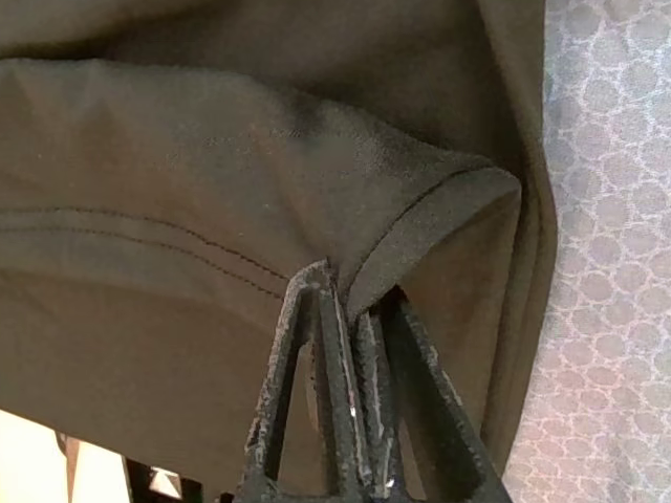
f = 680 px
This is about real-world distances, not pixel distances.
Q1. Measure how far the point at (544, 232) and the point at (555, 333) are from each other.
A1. Straight line: 1.1 inches.

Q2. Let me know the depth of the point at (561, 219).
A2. It's roughly 5.9 inches from the lens.

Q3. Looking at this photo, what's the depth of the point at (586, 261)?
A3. Maybe 6.0 inches.

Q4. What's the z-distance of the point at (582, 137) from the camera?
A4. I'd estimate 5.7 inches.

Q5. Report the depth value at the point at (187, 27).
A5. Close to 6.5 inches.

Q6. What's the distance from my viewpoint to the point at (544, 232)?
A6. Around 5.7 inches.

